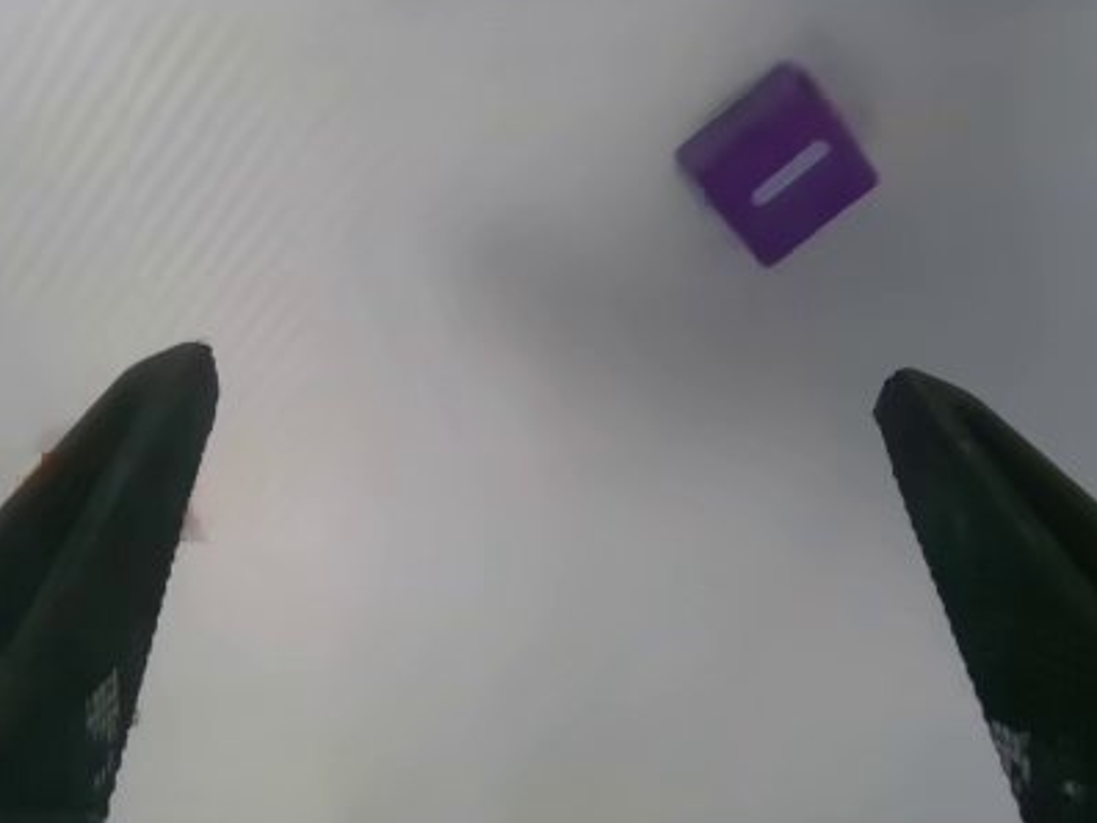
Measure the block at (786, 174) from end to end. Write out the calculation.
Physical size ≈ 3.3 cm
Endpoints: (730, 102), (825, 225)
Apparent size = sqrt((825 - 730)^2 + (225 - 102)^2) = 155 px
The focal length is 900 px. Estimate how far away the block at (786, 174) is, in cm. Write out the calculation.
Distance = focal length * physical size / apparent size = 900 * 3.3 / 155 = 19.2 cm
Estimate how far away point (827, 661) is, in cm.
27.8
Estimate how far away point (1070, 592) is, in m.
0.082
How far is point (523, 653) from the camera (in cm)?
27.3
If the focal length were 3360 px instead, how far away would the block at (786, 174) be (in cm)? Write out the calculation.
Distance = focal length * physical size / apparent size = 3360 * 3.3 / 155 = 71.5 cm
